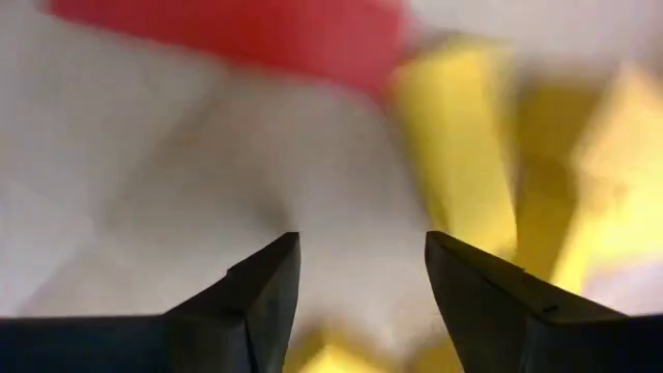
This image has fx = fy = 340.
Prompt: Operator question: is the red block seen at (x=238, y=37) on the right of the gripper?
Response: nope

